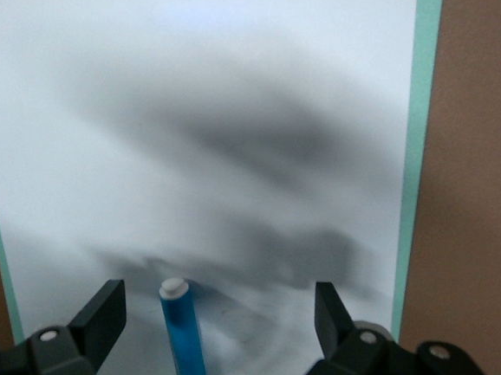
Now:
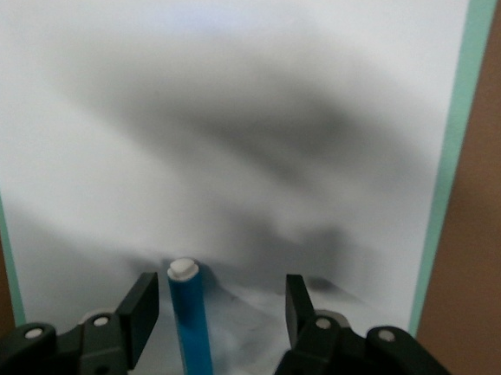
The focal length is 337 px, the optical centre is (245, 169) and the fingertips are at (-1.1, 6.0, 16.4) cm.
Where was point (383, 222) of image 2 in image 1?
[367, 222]
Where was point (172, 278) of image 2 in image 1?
[163, 297]
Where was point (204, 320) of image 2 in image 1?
[197, 330]
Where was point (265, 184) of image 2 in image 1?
[260, 190]
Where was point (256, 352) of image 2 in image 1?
[251, 355]
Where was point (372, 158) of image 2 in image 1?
[354, 164]
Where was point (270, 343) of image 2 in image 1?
[266, 344]
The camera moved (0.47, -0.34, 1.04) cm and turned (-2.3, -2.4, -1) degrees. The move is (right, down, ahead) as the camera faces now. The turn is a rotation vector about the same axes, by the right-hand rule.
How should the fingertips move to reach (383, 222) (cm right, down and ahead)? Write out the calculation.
In image 1: (367, 222)
Lens distortion: small
Without the rotation = (367, 222) rotated by (2.3, 2.4, 1) degrees = (382, 211)
Disparity in y = 211 - 222 = -11 px
Pixels from centre = 211 - 169 = 42 px
Depth = (focal length · move down - pixels from centre · move ahead) / disparity = (337 · (-0.34) - 42 · 1.04) / (-11) = (-114.58 - 43.68) / (-11) = -158.26 / (-11) = 14.4 cm
Right of the camera = (x - centre x) · depth / focal length = (383 - 245) · 14.4 / 337 = 5.9 cm
Down from the camera = (y - centre y) · depth / focal length = (222 - 169) · 14.4 / 337 = 2.3 cm
Offset = (right, down, depth) - fingertips = (5.9, 2.3, 14.4) - (-1.1, 6.0, 16.4) = (7.0, -3.7, -2.0) cm
If I closed now, would that point be between the fingertips? no
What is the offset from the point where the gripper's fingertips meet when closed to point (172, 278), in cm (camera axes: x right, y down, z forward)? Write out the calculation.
In image 1: (163, 297)
Lens distortion: small
Without the rotation = (163, 297) rotated by (2.3, 2.4, 1) degrees = (177, 279)
Disparity in x = 177 - 172 = 5 px, too small to triangulate
Estimated depth ≈ 16.0 cm
Right of the camera = (x - centre x) · depth / focal length = (172 - 245) · 16.0 / 337 = -3.5 cm
Down from the camera = (y - centre y) · depth / focal length = (278 - 169) · 16.0 / 337 = 5.2 cm
Offset = (right, down, depth) - fingertips = (-3.5, 5.2, 16.0) - (-1.1, 6.0, 16.4) = (-2.4, -0.8, -0.4) cm
If I closed now, would that point be between the fingertips? maybe
